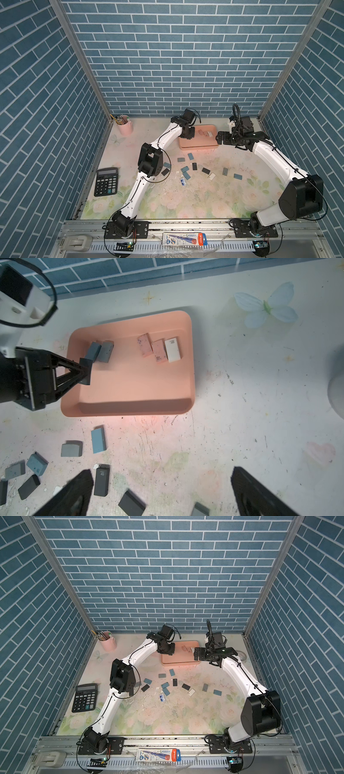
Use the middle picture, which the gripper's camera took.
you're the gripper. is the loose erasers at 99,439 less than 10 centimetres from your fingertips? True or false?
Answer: False
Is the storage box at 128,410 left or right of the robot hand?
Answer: left
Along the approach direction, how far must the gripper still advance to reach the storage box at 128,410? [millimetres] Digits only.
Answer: 196
